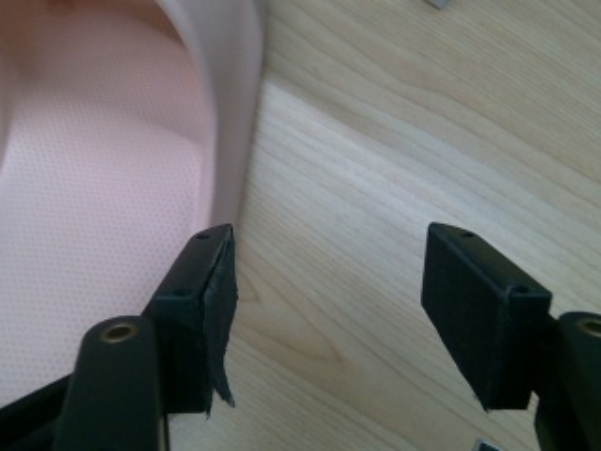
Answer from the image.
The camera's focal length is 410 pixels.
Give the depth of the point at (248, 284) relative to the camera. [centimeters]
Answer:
16.5 centimeters
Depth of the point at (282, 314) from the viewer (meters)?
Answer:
0.163 meters
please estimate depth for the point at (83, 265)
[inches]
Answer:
5.2 inches
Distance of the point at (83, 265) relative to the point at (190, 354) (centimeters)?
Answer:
8.3 centimeters
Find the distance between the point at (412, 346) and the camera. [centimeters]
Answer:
16.3 centimeters
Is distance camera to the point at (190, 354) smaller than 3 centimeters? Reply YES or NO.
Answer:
NO
